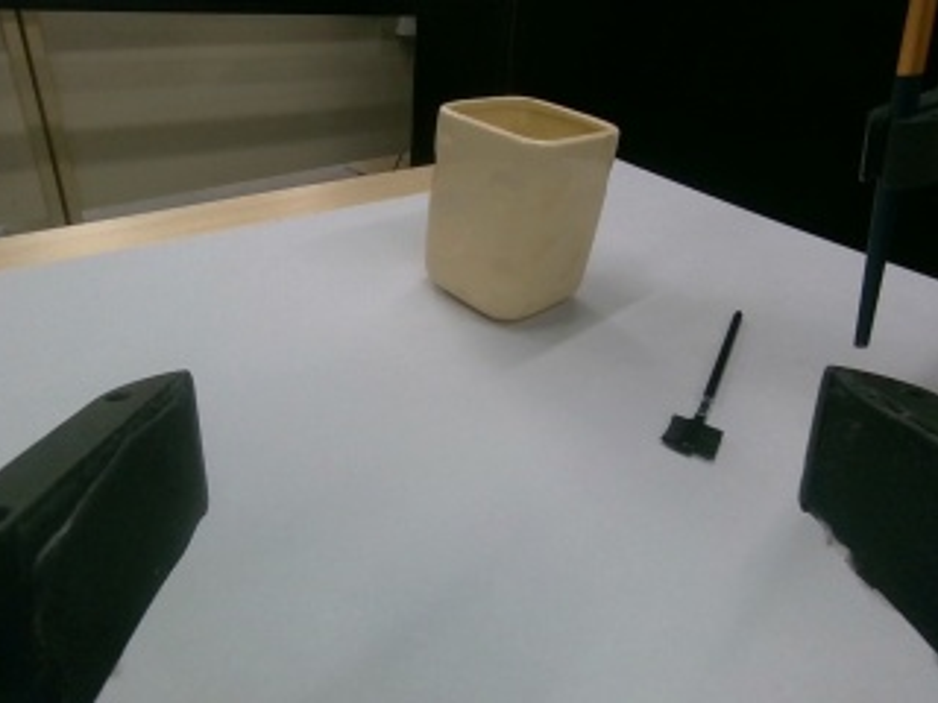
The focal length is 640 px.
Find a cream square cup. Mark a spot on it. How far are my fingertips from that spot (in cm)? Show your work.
Where the fingertips would meet: pixel (494, 394), depth ~ 11.4 cm
Cream square cup: pixel (523, 150), depth ~ 31.7 cm
Ahead = object depth - fingertip depth = 31.7 - 11.4 = 20.3 cm
Right of the fingertips ~ 3.2 cm
Down from the fingertips ~ -10.8 cm
Total distance = sqrt(ahead**2 + right**2 + down**2) = sqrt(20.3**2 + 3.2**2 + (-10.8)**2) = 23.2 cm
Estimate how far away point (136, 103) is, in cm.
135.4
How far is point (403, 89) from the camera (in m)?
1.78
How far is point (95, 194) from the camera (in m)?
1.39
